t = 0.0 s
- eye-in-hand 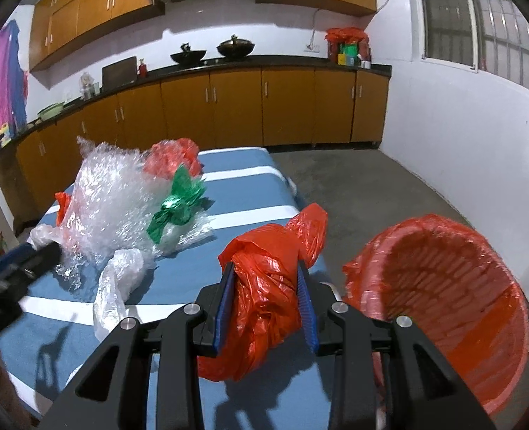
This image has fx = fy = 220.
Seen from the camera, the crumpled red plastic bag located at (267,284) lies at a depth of 10 cm.
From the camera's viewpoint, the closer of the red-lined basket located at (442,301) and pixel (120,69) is the red-lined basket located at (442,301).
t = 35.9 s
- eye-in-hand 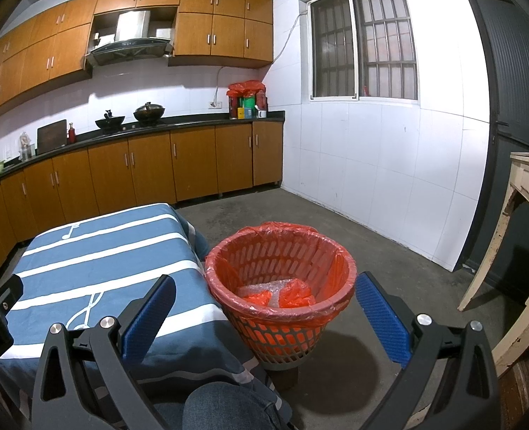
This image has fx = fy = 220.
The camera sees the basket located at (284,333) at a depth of 31 cm.
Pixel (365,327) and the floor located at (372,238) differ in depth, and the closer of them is pixel (365,327).
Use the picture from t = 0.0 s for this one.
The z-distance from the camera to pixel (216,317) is 7 cm.
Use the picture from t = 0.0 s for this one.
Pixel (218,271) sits 21 cm from the camera.
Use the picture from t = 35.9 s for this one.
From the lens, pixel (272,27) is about 181 cm away.
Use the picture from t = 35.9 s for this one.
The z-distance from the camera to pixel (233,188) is 215 cm.
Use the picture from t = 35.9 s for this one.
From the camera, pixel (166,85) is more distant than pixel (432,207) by 79 cm.
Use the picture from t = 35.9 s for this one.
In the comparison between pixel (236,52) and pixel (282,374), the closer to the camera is pixel (282,374).
